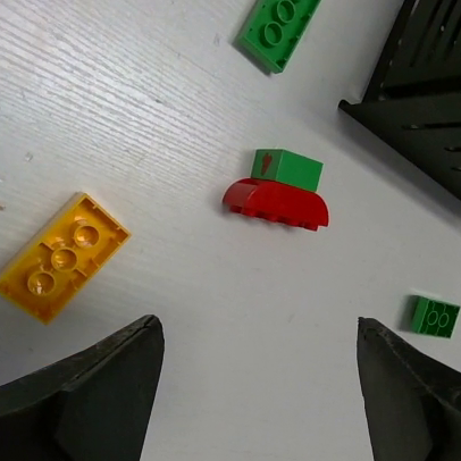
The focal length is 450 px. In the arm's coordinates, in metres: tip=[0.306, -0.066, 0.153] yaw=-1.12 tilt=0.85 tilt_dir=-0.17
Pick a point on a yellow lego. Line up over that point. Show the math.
Yellow lego: pixel (82, 237)
Going straight down, the gripper lands at: (136, 260)
Error right in the image ≈ -0.032 m
Error up in the image ≈ 0.017 m
Image right, in the arm's axes = (cos(yaw), sin(yaw)) = (cos(-1.12), sin(-1.12)) = (0.436, -0.900)
Image up, in the arm's axes = (-sin(yaw), cos(yaw)) = (0.900, 0.436)
Move = error right × image right + error up × image up = -0.032 × (0.436, -0.900) + 0.017 × (0.900, 0.436) = (0.001, 0.036) m
Goal = tip + move = (0.306, -0.066) + (0.001, 0.036) = (0.307, -0.030) m
Length of the move = √(0.001² + 0.036²) = 0.036 m
Lined up before moving (within 0.02 m)? 0.036 ≥ 0.02, so no
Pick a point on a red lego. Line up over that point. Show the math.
Red lego: pixel (281, 203)
Going straight down, the gripper lands at: (136, 260)
Error right in the image ≈ 0.080 m
Error up in the image ≈ 0.031 m
Image right, in the arm's axes = (cos(yaw), sin(yaw)) = (cos(-1.12), sin(-1.12)) = (0.436, -0.900)
Image up, in the arm's axes = (-sin(yaw), cos(yaw)) = (0.900, 0.436)
Move = error right × image right + error up × image up = 0.080 × (0.436, -0.900) + 0.031 × (0.900, 0.436) = (0.063, -0.058) m
Goal = tip + move = (0.306, -0.066) + (0.063, -0.058) = (0.369, -0.124) m
Length of the move = √(0.063² + (-0.058)²) = 0.086 m
Lined up before moving (within 0.02 m)? 0.086 ≥ 0.02, so no
